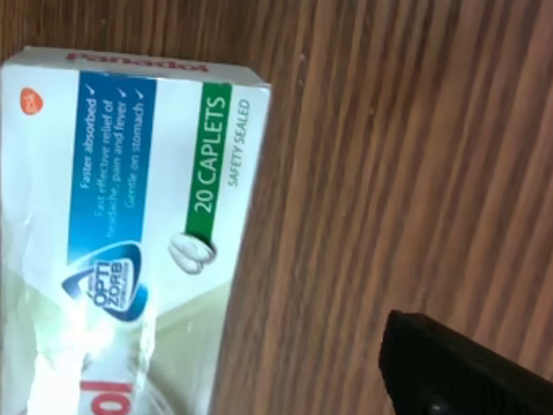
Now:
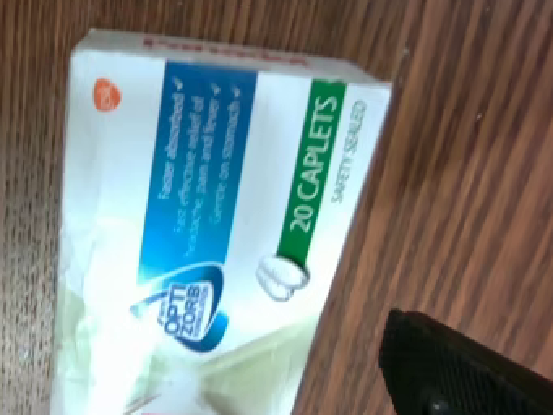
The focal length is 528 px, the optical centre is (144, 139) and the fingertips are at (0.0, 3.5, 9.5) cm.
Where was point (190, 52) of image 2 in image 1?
[106, 63]
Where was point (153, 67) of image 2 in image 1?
[68, 76]
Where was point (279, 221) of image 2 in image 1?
[184, 203]
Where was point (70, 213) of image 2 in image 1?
[7, 203]
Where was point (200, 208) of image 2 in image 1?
[116, 194]
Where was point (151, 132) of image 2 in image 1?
[71, 131]
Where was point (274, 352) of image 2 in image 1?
[192, 320]
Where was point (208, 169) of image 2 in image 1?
[121, 161]
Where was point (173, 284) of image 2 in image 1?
[98, 261]
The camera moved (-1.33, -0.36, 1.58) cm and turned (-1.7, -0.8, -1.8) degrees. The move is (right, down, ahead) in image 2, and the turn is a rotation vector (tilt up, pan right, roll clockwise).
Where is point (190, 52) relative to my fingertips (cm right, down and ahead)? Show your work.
Same point in image 1: (106, 63)
Lens distortion: small
With the camera's turn undone = (106, 63) rotated by (1.7, 0.8, 1.8) degrees = (116, 46)
Shift in x = 116 - 190 = -74 px
Pixels from centre = 116 - 144 = -28 px
Depth = (focal length · move right - pixels from centre · move ahead) / shift = (528 · (-1.33) - (-28) · 1.58) / (-74) = (-702.24 - (-44.24)) / (-74) = -658 / (-74) = 8.9 cm
Right of the camera = (x - centre x) · depth / focal length = (190 - 144) · 8.9 / 528 = 0.8 cm
Down from the camera = (y - centre y) · depth / focal length = (52 - 139) · 8.9 / 528 = -1.5 cm
Offset = (right, down, depth) - fingertips = (0.8, -1.5, 8.9) - (0.0, 3.5, 9.5) = (0.8, -5.0, -0.6) cm
Would the fingertips close on that exact spot? no
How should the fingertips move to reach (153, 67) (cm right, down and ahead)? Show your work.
Same point in image 1: (68, 76)
Lens distortion: small
With the camera's turn undone = (68, 76) rotated by (1.7, 0.8, 1.8) degrees = (77, 58)
Shift in x = 77 - 153 = -76 px
Pixels from centre = 77 - 144 = -67 px
Depth = (focal length · move right - pixels from centre · move ahead) / shift = (528 · (-1.33) - (-67) · 1.58) / (-76) = (-702.24 - (-105.86)) / (-76) = -596.38 / (-76) = 7.8 cm
Right of the camera = (x - centre x) · depth / focal length = (153 - 144) · 7.8 / 528 = 0.1 cm
Down from the camera = (y - centre y) · depth / focal length = (67 - 139) · 7.8 / 528 = -1.1 cm
Offset = (right, down, depth) - fingertips = (0.1, -1.1, 7.8) - (0.0, 3.5, 9.5) = (0.1, -4.6, -1.7) cm
Would the fingertips close on that exact spot? no
